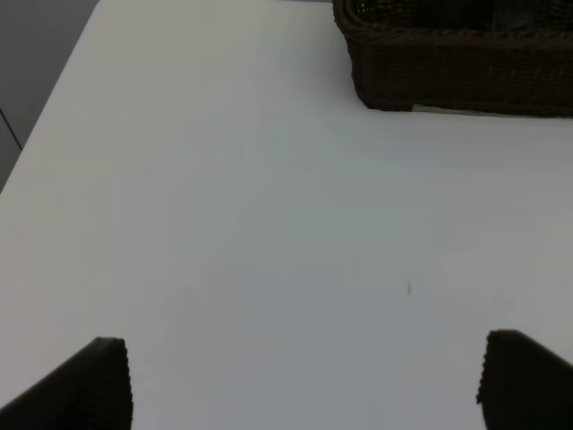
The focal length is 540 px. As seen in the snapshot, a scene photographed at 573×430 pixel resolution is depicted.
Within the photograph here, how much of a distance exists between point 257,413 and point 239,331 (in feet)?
0.193

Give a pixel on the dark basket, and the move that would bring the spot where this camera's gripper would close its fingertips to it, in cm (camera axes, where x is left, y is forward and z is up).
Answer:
[448, 64], offset (-13.2, 34.5, 16.3)

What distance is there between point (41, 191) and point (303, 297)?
0.800ft

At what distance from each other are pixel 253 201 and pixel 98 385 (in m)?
0.361

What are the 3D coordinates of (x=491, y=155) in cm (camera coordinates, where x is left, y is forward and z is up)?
(-18.2, 49.2, 5.7)

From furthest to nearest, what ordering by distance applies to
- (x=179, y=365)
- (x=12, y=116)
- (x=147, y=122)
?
(x=12, y=116)
(x=147, y=122)
(x=179, y=365)

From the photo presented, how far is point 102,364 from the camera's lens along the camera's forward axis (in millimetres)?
105

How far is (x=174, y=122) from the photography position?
515mm

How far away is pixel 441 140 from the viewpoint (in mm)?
502

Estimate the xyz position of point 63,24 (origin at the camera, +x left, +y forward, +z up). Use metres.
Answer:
(0.307, 0.742, 0.263)

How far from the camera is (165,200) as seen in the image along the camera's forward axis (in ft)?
1.512

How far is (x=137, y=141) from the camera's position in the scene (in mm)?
500

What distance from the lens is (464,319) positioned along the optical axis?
399 mm

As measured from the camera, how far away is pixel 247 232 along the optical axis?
442 mm

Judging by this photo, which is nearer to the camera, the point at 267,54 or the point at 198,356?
the point at 198,356

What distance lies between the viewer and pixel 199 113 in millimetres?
522

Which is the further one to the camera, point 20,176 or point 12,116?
point 12,116

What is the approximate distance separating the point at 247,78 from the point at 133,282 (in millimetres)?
247
